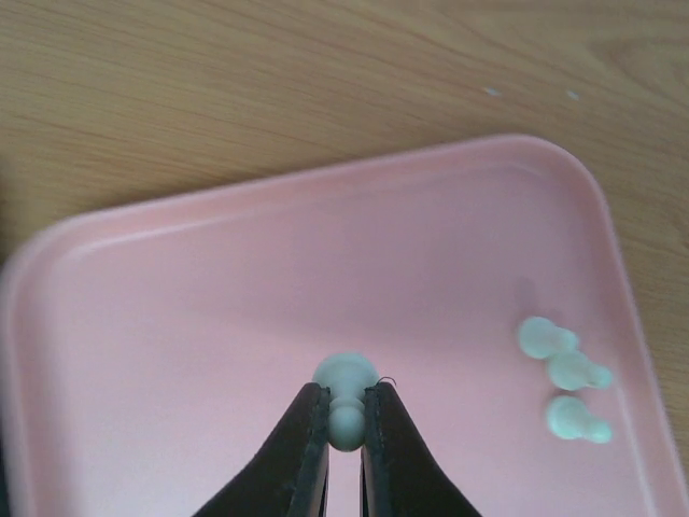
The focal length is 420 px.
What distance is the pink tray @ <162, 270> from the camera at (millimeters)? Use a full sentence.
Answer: The estimated depth of the pink tray @ <162, 270> from the camera is 154 millimeters.
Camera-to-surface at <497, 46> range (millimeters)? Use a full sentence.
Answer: From the lens, the surface at <497, 46> is about 179 millimeters away.
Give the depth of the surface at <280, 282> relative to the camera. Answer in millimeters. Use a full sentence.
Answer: The z-distance from the camera to the surface at <280, 282> is 158 millimeters.
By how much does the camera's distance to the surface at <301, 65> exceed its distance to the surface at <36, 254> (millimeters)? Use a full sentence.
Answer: The depth gap between the surface at <36, 254> and the farther surface at <301, 65> is 29 millimeters.
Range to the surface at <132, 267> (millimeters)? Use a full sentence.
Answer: The z-distance from the camera to the surface at <132, 267> is 154 millimeters.
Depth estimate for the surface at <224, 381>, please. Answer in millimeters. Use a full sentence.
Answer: The estimated depth of the surface at <224, 381> from the camera is 152 millimeters.
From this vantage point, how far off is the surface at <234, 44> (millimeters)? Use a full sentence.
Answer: In camera coordinates, the surface at <234, 44> has a depth of 169 millimeters.
